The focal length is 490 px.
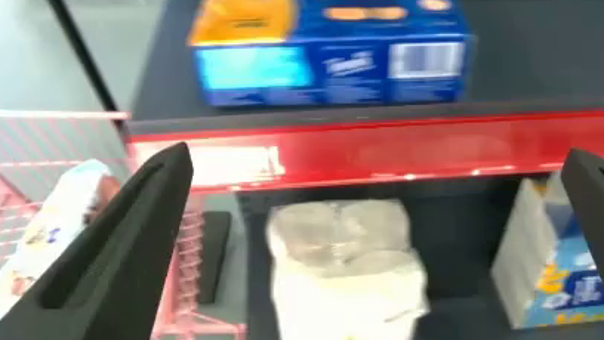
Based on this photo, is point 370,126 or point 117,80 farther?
point 117,80

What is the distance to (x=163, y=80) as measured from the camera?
322 millimetres

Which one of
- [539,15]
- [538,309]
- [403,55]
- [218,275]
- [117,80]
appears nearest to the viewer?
[403,55]

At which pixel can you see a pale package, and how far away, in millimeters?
(42, 237), 550 millimeters

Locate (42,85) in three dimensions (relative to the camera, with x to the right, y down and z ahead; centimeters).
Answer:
(-100.2, -32.7, 197.9)

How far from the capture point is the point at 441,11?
0.910ft

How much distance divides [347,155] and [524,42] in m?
0.166

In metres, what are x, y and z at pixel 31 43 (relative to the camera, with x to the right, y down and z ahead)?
(-1.146, -0.537, 2.183)

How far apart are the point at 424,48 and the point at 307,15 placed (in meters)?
0.069

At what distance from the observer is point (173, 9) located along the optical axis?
39.3cm

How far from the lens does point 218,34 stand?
0.274m

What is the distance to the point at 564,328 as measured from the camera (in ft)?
1.999

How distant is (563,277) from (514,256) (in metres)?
0.070

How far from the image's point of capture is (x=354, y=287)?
0.488 metres

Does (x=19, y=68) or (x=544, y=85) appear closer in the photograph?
(x=544, y=85)

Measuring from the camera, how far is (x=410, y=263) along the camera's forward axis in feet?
1.641

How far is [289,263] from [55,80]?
71.12 inches

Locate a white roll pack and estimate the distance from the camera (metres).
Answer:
[345,280], 0.492 metres

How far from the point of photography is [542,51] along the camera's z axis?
13.19 inches
